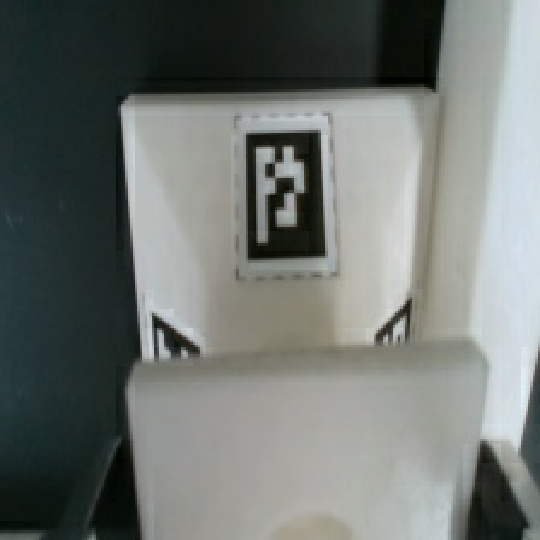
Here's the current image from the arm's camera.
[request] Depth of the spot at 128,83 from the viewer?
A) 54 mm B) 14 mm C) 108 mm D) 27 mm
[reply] C
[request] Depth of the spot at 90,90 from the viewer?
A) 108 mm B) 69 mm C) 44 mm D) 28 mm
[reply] A
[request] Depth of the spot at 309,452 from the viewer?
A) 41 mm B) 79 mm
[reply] B
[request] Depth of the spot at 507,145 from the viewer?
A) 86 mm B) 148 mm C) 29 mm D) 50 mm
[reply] A
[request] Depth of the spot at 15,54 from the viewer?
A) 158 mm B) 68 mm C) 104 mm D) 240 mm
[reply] C
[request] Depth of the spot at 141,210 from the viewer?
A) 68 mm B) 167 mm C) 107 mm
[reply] C
